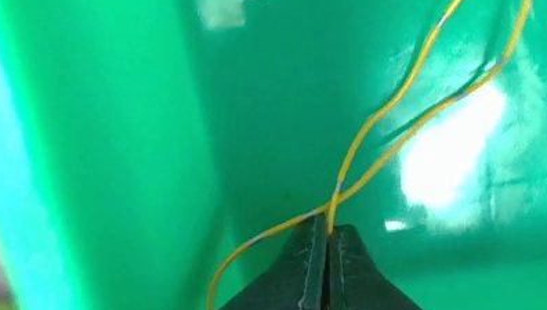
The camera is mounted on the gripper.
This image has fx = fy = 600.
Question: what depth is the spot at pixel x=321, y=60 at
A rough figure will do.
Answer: Roughly 145 millimeters from the viewpoint.

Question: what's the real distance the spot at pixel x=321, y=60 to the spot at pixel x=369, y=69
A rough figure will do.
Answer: roughly 12 millimeters

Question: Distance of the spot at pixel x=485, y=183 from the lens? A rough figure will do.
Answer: It's 154 millimeters away.

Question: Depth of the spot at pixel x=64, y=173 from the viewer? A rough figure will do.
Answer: It's roughly 83 millimeters from the lens.

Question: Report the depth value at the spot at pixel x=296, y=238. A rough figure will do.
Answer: 126 millimeters or so.

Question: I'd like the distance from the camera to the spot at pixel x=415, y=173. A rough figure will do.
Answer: 155 millimeters.

